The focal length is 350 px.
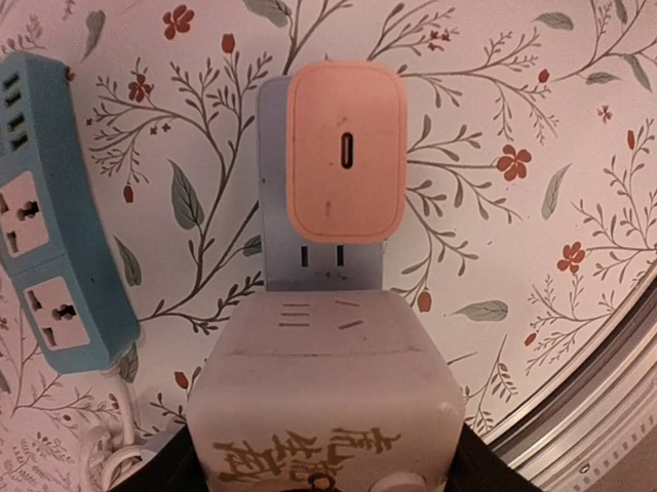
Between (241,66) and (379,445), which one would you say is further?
(241,66)

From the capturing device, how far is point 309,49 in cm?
13.4

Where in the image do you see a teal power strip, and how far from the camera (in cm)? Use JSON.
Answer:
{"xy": [51, 255], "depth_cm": 12.2}

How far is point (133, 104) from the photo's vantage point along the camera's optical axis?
0.452ft

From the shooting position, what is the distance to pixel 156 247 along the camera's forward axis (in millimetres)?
152

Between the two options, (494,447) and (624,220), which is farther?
(494,447)

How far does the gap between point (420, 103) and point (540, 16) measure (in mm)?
86

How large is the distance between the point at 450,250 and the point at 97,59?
0.196 metres

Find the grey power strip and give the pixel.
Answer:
[271,215]

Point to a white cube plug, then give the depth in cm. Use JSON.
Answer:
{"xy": [323, 411], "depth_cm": 5.9}

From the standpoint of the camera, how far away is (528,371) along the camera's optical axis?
0.169 metres

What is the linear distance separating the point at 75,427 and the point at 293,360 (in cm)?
23.2

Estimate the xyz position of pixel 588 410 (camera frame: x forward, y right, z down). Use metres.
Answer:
(0.178, 0.185, 0.120)

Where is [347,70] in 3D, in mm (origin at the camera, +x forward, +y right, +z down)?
(73, 5, -39)

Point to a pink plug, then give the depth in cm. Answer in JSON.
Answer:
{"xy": [345, 164], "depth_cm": 7.7}

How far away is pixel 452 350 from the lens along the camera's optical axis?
0.537ft

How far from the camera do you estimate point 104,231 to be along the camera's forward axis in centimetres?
15.0

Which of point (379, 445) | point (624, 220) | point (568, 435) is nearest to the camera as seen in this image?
point (379, 445)

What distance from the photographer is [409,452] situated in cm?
6.1

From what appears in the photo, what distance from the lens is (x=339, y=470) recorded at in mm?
61

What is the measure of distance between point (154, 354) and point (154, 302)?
0.031 m
